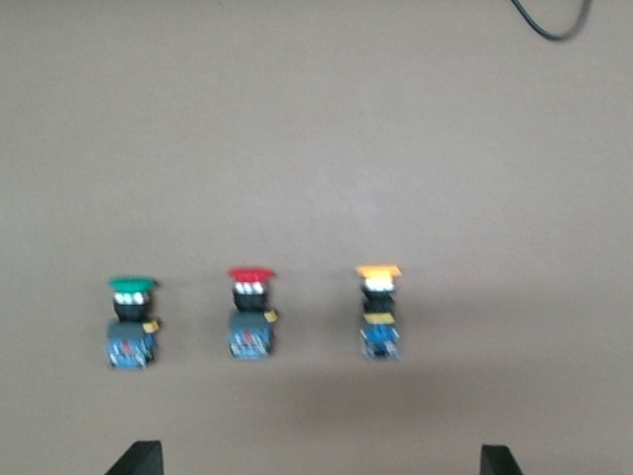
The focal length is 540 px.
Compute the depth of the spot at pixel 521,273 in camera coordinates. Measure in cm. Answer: About 48.2 centimetres
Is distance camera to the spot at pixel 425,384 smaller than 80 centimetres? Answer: Yes
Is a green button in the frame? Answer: Yes
